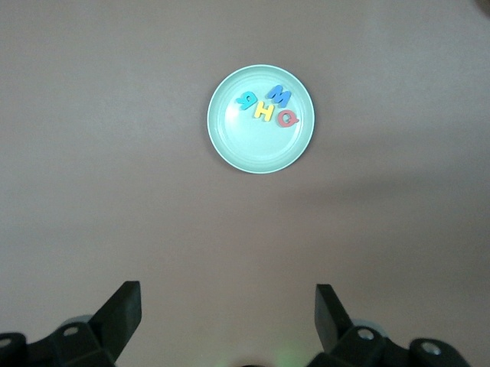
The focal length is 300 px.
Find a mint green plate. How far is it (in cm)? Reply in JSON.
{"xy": [257, 145], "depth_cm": 58.3}
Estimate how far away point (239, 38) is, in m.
0.549
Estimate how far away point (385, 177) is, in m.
0.598
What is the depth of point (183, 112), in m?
0.577
